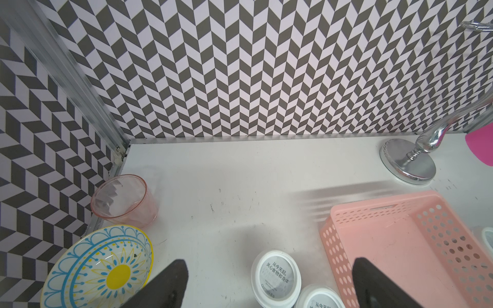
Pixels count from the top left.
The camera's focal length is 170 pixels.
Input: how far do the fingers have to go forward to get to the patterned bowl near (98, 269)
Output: 10.4 cm
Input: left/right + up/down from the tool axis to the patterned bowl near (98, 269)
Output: 24.5 cm to the left and 16.8 cm down
